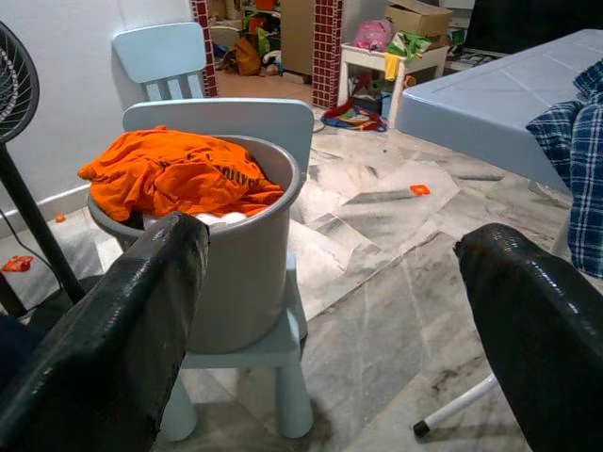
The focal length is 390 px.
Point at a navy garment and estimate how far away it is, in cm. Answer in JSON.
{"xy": [568, 131], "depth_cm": 32.6}
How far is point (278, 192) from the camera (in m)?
0.628
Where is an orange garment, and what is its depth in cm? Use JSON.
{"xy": [157, 171], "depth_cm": 55.5}
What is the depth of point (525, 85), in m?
0.474
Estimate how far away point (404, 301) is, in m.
1.197
